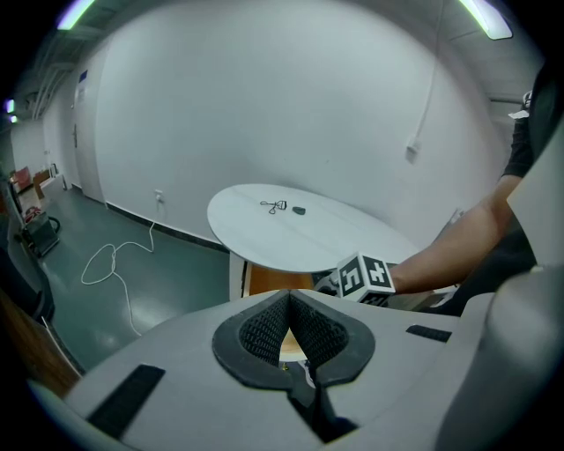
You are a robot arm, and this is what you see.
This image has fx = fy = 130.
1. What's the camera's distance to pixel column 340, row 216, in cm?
66.2 centimetres
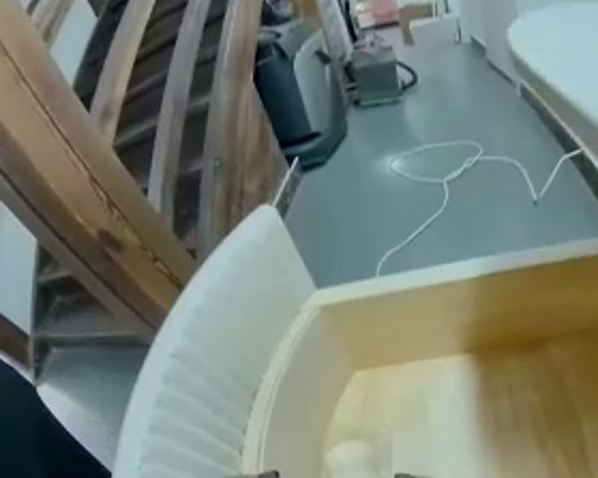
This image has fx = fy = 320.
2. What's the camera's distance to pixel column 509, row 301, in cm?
20.8 centimetres
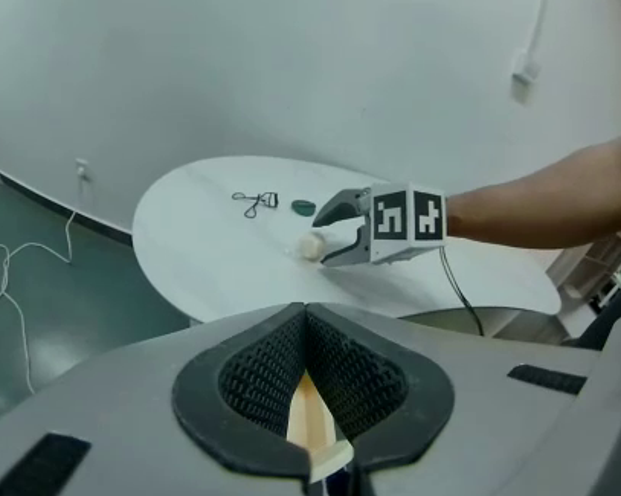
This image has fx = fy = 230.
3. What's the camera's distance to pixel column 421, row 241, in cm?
23.2 centimetres
